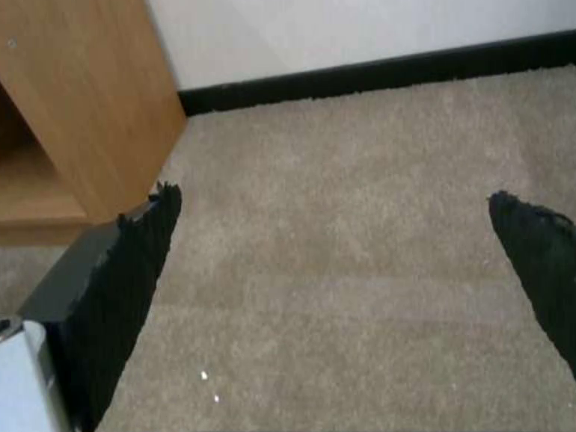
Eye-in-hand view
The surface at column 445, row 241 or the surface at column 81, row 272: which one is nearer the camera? The surface at column 81, row 272.
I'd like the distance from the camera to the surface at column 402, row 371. About 41.4 cm.
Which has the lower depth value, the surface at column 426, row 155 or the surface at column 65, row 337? The surface at column 65, row 337.
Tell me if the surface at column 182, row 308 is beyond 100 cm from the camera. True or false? False.
